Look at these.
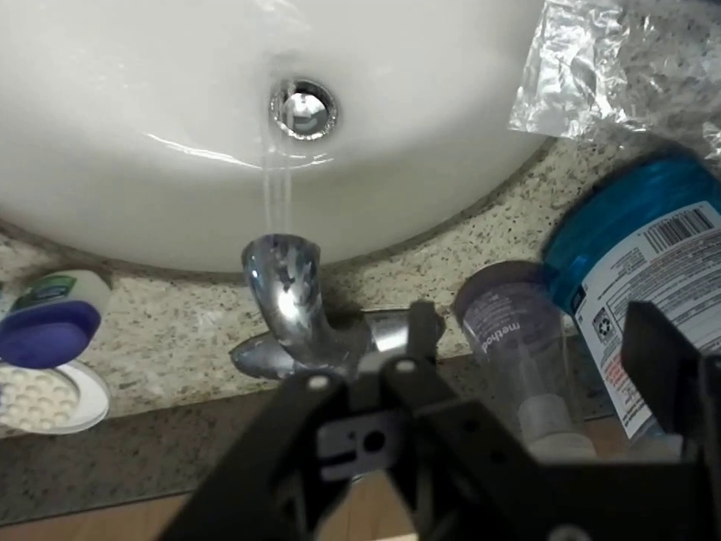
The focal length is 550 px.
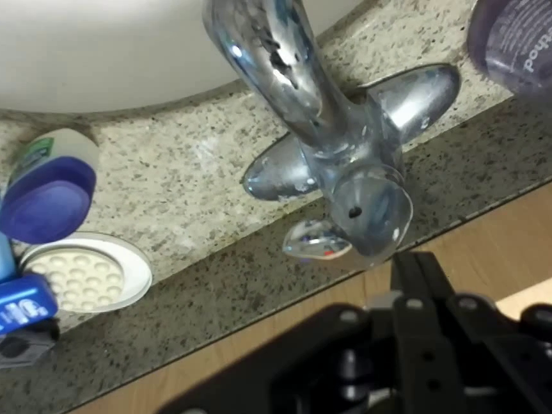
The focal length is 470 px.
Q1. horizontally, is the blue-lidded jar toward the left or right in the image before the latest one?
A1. right

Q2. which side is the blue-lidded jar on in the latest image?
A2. left

